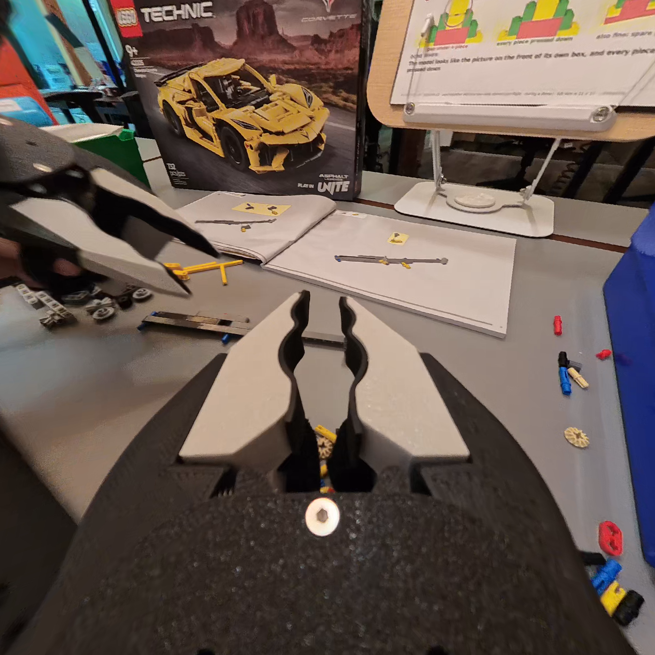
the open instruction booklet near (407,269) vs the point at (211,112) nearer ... the open instruction booklet near (407,269)
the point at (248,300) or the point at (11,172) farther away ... the point at (248,300)
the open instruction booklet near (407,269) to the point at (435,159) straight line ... 0.232 meters
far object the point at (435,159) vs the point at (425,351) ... the point at (435,159)
